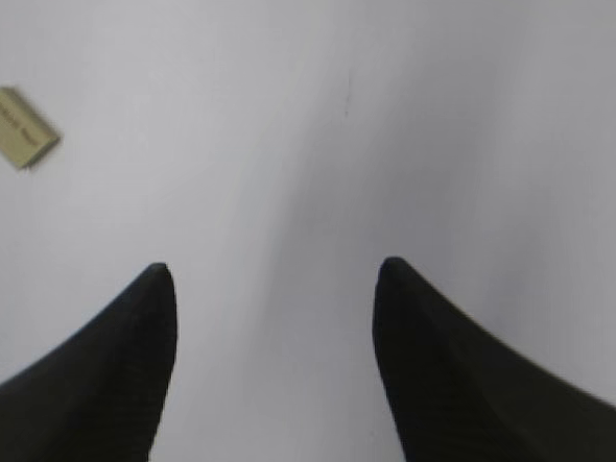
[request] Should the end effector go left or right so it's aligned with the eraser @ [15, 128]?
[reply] Should be left.
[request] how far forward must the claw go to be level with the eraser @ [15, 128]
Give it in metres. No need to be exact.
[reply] The eraser @ [15, 128] is 0.12 m ahead.
